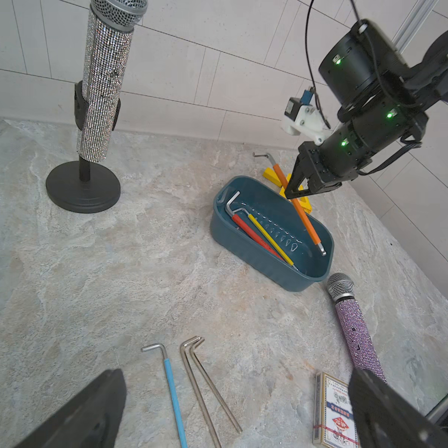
Tell me the horizontal and vertical moves to align the end effector with the blue-sleeved hex key at (172, 391). (Unit: centimetres)
7.9 centimetres to the left, 19.9 centimetres down.
Tell me the gap between the fingertips and the orange-sleeved hex key at (305, 221). (Unit: centimetres)
41.5 centimetres.
The blue-sleeved hex key at (172, 391): still ahead of the fingertips after they advance 6 centimetres in the direction they face?
Yes.
Along the gripper's axis, how far is the dark teal storage box at (240, 240) ahead of the jaws? (Unit: centimetres)
31.6 centimetres.
